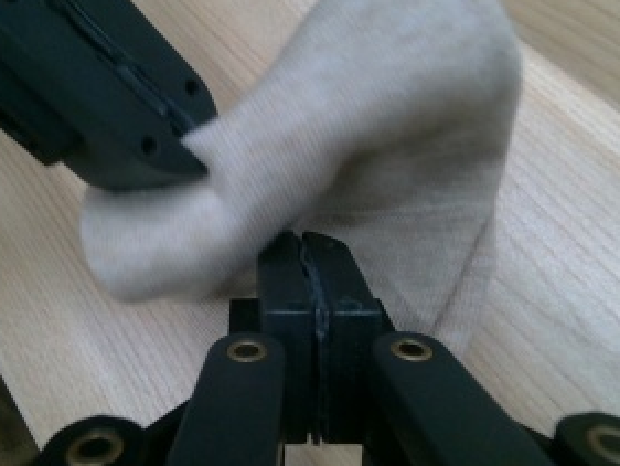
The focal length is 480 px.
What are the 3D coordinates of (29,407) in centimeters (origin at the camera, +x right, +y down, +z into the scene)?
(-7.5, 4.7, 12.0)

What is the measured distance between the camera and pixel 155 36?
7.4 cm

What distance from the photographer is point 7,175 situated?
5.66 inches

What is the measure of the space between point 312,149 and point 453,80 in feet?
0.079

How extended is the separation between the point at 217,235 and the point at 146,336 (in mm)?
60

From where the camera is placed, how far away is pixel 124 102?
0.069 meters

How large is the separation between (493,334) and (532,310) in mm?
11

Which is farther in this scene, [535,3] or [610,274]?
[535,3]

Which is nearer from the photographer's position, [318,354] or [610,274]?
[318,354]

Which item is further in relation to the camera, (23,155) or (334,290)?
(23,155)

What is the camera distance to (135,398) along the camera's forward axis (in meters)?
0.118

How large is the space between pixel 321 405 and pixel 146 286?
3.5 centimetres

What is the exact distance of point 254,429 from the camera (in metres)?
0.047

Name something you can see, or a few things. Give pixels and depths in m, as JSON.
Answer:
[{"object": "cloth", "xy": [387, 118], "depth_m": 0.076}]

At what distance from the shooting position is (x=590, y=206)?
0.407 feet

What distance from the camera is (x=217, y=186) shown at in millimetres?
77

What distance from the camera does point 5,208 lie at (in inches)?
5.52

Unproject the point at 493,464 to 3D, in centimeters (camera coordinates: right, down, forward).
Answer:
(1.7, 2.2, 4.7)
